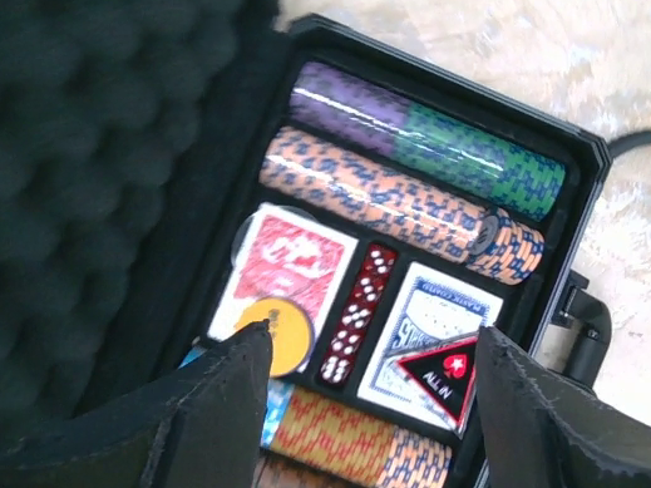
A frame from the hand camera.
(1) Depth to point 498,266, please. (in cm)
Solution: About 32.2cm
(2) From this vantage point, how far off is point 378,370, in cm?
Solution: About 34.0cm
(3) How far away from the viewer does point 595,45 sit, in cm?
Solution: About 36.2cm
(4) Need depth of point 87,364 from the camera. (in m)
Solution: About 0.314m
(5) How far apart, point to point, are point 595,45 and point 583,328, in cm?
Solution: About 20.1cm
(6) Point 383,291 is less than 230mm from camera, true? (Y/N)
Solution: N
